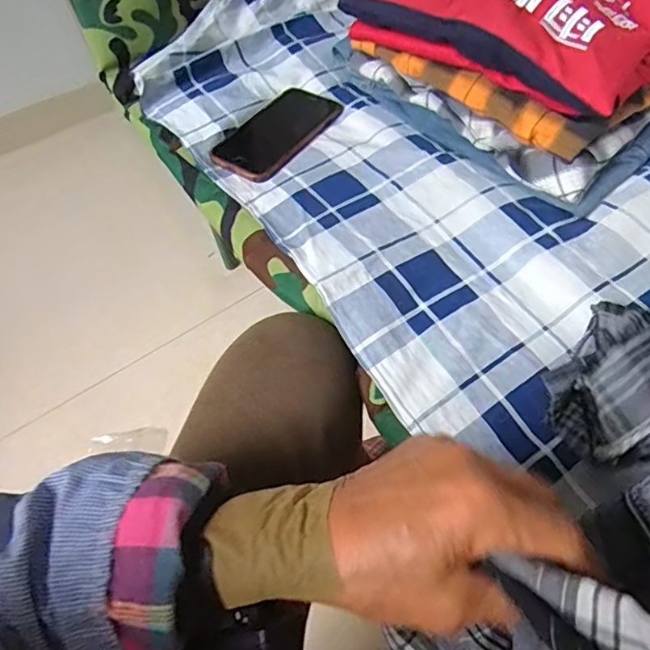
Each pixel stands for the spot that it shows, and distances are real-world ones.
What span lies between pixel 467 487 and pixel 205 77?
0.668m

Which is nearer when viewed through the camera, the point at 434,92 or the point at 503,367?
the point at 503,367

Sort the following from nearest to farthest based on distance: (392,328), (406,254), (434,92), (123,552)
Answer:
(123,552)
(392,328)
(406,254)
(434,92)

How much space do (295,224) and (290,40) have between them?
35.1 cm

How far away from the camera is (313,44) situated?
0.701 meters

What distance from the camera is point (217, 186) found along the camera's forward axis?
587mm

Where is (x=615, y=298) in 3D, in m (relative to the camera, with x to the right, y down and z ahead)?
(0.247, -0.023, 0.437)

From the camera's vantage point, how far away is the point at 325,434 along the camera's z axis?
41.4 cm

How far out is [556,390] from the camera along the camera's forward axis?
377mm

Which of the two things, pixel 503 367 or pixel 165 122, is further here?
pixel 165 122

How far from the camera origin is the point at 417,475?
9.77 inches

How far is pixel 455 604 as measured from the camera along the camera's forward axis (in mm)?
233

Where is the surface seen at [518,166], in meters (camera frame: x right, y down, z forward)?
(0.197, -0.161, 0.518)

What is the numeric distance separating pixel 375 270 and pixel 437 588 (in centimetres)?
29.1

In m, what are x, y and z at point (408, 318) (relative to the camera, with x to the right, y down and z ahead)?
(0.072, -0.006, 0.448)

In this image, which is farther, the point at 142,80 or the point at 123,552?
the point at 142,80

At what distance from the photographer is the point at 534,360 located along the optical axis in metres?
0.420

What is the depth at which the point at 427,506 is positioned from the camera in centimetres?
23.4

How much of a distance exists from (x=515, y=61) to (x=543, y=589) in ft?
1.485

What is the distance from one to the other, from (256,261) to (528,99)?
12.35 inches

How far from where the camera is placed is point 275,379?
1.336ft

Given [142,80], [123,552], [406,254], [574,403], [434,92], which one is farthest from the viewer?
[142,80]

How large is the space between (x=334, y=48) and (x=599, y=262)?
45.9 cm
